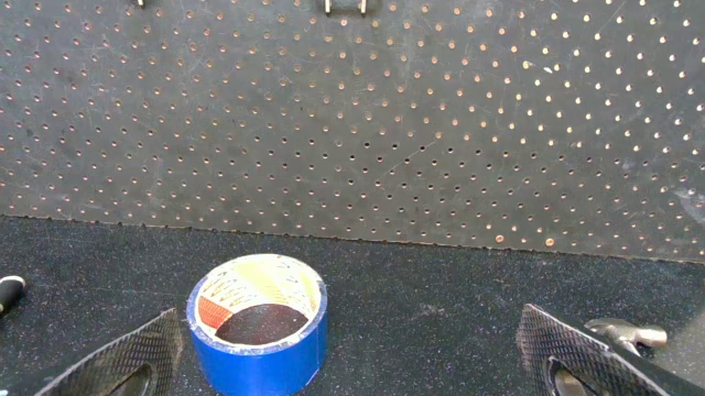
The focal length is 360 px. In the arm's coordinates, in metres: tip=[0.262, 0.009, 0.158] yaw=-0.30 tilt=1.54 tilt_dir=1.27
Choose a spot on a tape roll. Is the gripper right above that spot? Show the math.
Tape roll: at (260, 295)
Going straight down, the gripper lands: below the picture
Gap right in the picture ~ -0.068 m
Gap up in the picture ~ 0.143 m
Picture right, in the arm's axes = (cos(yaw), sin(yaw)) = (cos(-0.30), sin(-0.30)) = (0.955, -0.296)
Picture up, in the arm's axes = (-sin(yaw), cos(yaw)) = (0.296, 0.955)
Move = gap right * picture right + gap up * picture up = -0.068 * (0.955, -0.296) + 0.143 * (0.296, 0.955) = (-0.023, 0.157) m
Goal = tip + move = (0.262, 0.009) + (-0.023, 0.157) = (0.239, 0.166) m
Distance to move = sqrt((-0.023)**2 + 0.157**2) = 0.159 m
Lined up (within 0.02 m)? 0.159 >= 0.02, so no
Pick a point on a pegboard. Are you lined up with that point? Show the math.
Pegboard: at (483, 122)
Going straight down, the gripper lands: below the picture
Gap right in the picture ~ 0.116 m
Gap up in the picture ~ 0.245 m
Picture right, in the arm's axes = (cos(yaw), sin(yaw)) = (cos(-0.30), sin(-0.30)) = (0.955, -0.296)
Picture up, in the arm's axes = (-sin(yaw), cos(yaw)) = (0.296, 0.955)
Move = gap right * picture right + gap up * picture up = 0.116 * (0.955, -0.296) + 0.245 * (0.296, 0.955) = (0.183, 0.200) m
Goal = tip + move = (0.262, 0.009) + (0.183, 0.200) = (0.445, 0.209) m
Distance to move = sqrt(0.183**2 + 0.200**2) = 0.271 m
Lined up (within 0.02 m)? 0.271 >= 0.02, so no
